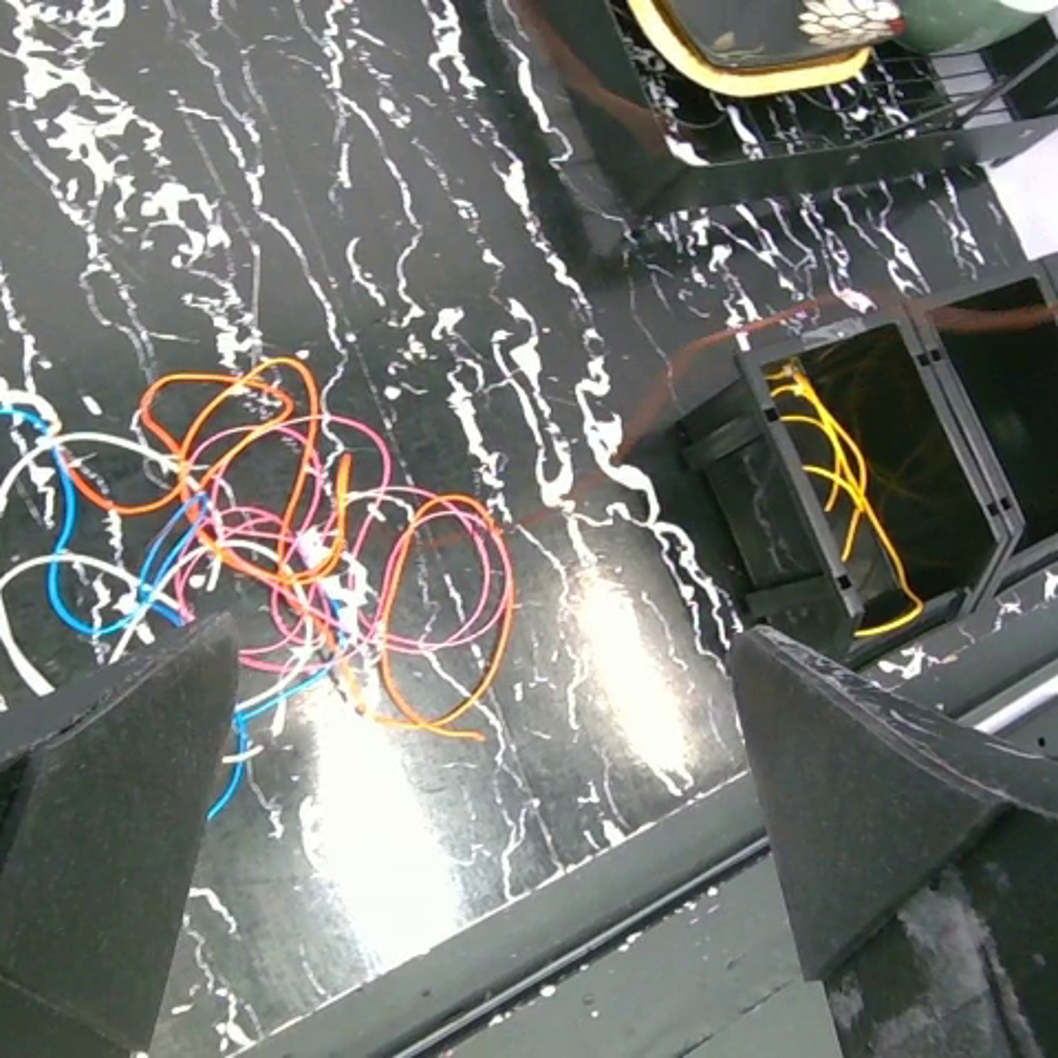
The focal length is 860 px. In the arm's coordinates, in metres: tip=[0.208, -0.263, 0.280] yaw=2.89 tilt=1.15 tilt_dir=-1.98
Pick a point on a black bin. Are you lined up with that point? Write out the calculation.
Black bin: at (951, 523)
Where the gripper would land if it went straight down: (301, 719)
Error right in the image ≈ 0.347 m
Error up in the image ≈ 0.113 m
Image right, in the arm's axes = (cos(yaw), sin(yaw)) = (cos(2.89), sin(2.89)) = (-0.969, 0.249)
Image up, in the arm's axes = (-sin(yaw), cos(yaw)) = (-0.249, -0.969)
Move = error right × image right + error up × image up = 0.347 × (-0.969, 0.249) + 0.113 × (-0.249, -0.969) = (-0.364, -0.023) m
New position = tip + move = (0.208, -0.263) + (-0.364, -0.023) = (-0.156, -0.286) m
Distance to move = √((-0.364)² + (-0.023)²) = 0.365 m
Lined up (within 0.02 m)? 0.365 ≥ 0.02, so no
